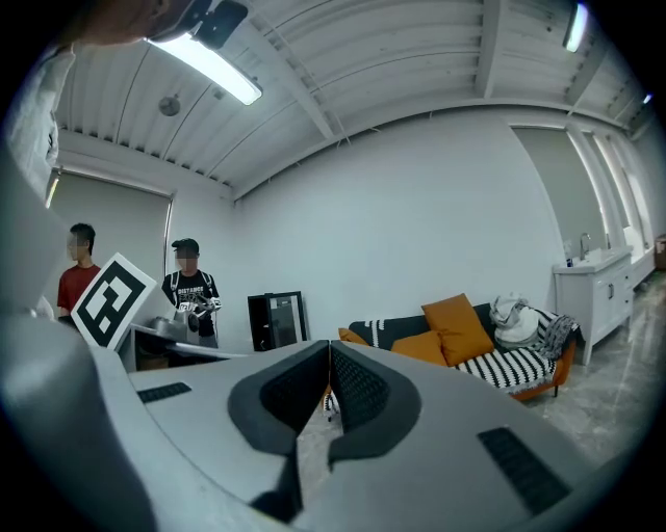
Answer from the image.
Q: closest to cam between the point at (x=395, y=304) and the point at (x=251, y=271)?
(A) the point at (x=251, y=271)
(B) the point at (x=395, y=304)
A: (B) the point at (x=395, y=304)
Q: I'd like the distance from the camera to the point at (x=343, y=151).
(A) 5.5 ft
(B) 3.1 ft
(C) 9.7 ft
A: (A) 5.5 ft
Q: Say whether the point at (x=434, y=219) sits closer to the lens than the point at (x=344, y=224) does.
(A) No
(B) Yes
A: (B) Yes
Q: What distance is the point at (x=361, y=214) from the camera at?
(A) 5.0 ft
(B) 7.6 ft
A: (A) 5.0 ft
